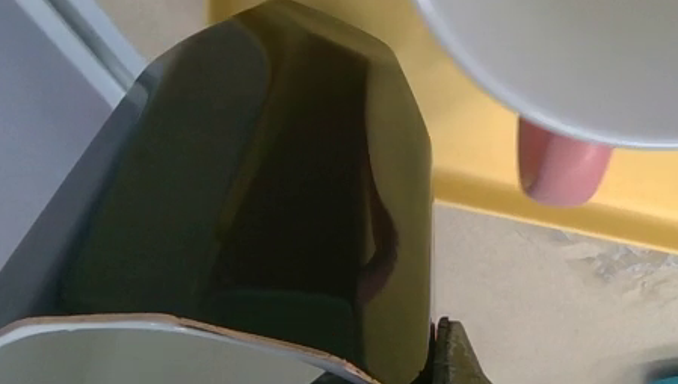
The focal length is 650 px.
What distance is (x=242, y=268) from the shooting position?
0.098 meters

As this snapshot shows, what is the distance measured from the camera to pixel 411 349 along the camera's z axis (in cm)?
10.4

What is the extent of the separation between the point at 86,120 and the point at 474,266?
0.167 meters

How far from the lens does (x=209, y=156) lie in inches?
4.60

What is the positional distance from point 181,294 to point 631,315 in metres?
0.249

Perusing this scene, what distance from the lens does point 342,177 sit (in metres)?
0.119

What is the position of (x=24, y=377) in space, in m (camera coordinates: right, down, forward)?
(-0.054, 0.033, 0.122)

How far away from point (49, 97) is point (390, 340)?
21.0 centimetres

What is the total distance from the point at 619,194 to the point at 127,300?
0.637 feet

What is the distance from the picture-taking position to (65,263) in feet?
0.328

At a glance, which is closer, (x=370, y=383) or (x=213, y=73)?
(x=370, y=383)

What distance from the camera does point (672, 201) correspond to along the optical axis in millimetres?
230

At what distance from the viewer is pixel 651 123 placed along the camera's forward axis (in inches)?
3.84

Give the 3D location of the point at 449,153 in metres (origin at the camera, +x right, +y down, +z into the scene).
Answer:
(0.041, -0.014, 0.235)

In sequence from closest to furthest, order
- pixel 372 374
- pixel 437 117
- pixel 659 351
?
pixel 372 374 < pixel 437 117 < pixel 659 351

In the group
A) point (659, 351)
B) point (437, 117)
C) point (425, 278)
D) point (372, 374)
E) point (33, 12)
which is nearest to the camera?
point (372, 374)

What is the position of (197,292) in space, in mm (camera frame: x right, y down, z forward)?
(-19, 14, 93)

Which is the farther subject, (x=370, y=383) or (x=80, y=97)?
(x=80, y=97)

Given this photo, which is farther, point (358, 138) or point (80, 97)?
point (80, 97)

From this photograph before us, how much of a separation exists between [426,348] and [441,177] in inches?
5.31

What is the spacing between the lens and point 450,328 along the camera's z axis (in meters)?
0.126

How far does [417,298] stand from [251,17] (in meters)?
0.083

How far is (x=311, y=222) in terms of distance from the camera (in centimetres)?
10.8
